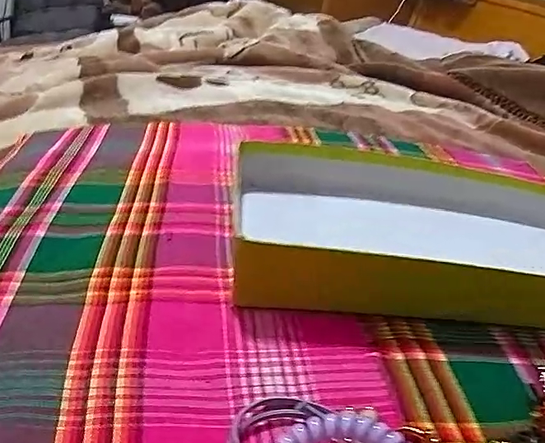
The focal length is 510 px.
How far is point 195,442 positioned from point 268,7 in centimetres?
154.1

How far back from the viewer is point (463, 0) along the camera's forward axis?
1816 mm

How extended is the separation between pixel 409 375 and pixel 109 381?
12.1cm

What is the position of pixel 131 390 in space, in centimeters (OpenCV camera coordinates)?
(-5.3, 6.0, 17.3)

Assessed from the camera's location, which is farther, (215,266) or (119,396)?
(215,266)

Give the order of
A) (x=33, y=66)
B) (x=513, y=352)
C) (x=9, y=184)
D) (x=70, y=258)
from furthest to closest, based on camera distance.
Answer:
(x=33, y=66) > (x=9, y=184) > (x=70, y=258) > (x=513, y=352)

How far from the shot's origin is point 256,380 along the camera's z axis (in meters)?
0.19

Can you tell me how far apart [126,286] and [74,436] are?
0.09 meters

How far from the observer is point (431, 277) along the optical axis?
22.3 centimetres

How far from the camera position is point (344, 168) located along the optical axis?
360 millimetres

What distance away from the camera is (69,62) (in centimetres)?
100.5

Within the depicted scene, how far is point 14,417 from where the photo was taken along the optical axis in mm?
154

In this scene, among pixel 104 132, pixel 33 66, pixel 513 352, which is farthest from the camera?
pixel 33 66

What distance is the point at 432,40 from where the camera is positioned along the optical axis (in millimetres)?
1666

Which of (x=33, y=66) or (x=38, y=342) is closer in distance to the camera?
(x=38, y=342)

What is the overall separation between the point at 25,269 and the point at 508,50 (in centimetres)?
171.4

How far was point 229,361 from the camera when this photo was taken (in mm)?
194

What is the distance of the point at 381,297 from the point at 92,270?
0.14 meters

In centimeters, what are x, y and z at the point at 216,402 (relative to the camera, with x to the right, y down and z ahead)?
(-2.1, 6.5, 17.4)

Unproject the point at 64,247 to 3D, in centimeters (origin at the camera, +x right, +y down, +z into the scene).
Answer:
(-11.3, 0.9, 26.2)

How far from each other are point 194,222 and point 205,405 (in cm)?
14.5

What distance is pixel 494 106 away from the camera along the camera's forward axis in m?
1.02

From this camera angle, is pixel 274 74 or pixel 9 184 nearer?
pixel 9 184
